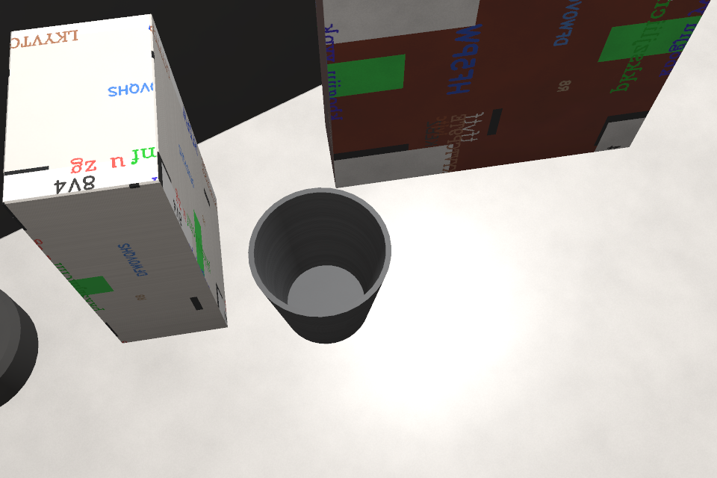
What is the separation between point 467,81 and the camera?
436 millimetres

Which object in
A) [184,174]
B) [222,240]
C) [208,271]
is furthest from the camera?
[222,240]

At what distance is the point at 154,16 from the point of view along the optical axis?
0.540 meters

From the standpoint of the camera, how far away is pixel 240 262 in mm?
496

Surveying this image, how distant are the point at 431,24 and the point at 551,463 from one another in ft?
0.825

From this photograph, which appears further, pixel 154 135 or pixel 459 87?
pixel 459 87

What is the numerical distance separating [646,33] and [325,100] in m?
0.191

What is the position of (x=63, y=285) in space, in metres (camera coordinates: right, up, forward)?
(-0.187, -0.030, 0.490)

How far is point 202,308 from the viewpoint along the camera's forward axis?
0.443 metres

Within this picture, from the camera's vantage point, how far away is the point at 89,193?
0.318 metres

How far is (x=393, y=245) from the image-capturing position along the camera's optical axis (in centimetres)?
50.1

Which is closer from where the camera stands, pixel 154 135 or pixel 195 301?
pixel 154 135

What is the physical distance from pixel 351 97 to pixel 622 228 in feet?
0.669

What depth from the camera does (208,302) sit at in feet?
1.432

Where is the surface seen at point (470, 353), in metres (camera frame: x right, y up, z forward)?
(0.068, -0.069, 0.468)

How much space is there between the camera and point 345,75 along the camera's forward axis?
414mm

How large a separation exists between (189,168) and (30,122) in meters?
0.094

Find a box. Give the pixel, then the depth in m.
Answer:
(113, 176), 0.320 m
